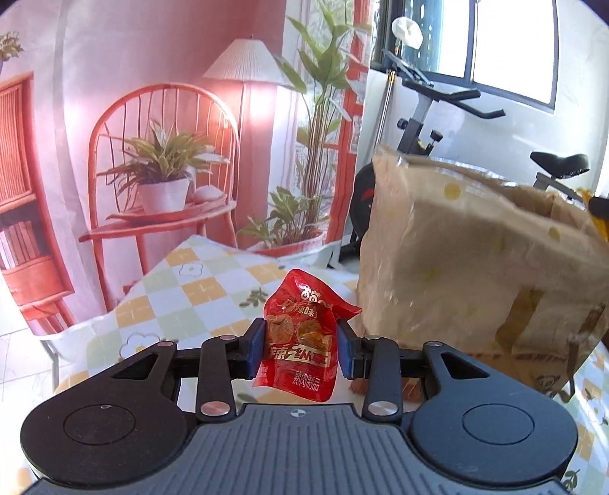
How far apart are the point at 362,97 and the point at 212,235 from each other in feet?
2.34

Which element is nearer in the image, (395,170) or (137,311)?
(395,170)

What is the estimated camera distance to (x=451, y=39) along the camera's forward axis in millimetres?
1038

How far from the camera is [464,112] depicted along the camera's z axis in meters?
1.05

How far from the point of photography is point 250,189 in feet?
2.70

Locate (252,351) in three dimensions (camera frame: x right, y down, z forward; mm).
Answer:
(-17, 36, 103)

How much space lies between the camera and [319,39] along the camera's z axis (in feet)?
2.23

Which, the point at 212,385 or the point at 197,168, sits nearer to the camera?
the point at 212,385

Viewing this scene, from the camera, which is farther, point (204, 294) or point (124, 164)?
point (124, 164)

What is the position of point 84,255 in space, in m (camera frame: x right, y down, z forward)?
(-0.550, -0.004, 0.583)

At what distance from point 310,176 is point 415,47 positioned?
108.6cm

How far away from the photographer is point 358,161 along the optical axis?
146.0cm

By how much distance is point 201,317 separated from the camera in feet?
1.16

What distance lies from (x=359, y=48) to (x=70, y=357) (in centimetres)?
139.6

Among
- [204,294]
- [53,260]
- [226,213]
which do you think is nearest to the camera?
[204,294]

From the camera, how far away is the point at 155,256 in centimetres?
72.2

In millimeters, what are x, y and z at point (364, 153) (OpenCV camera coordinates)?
(361, -566, 1469)

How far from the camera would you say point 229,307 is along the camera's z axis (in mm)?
378

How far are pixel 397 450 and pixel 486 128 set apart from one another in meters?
1.40

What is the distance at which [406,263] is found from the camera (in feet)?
0.61

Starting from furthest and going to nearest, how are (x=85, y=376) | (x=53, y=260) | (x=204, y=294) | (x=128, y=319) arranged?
(x=53, y=260)
(x=204, y=294)
(x=128, y=319)
(x=85, y=376)

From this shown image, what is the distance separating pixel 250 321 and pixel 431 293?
0.780 feet

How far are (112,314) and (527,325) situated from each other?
0.48 m
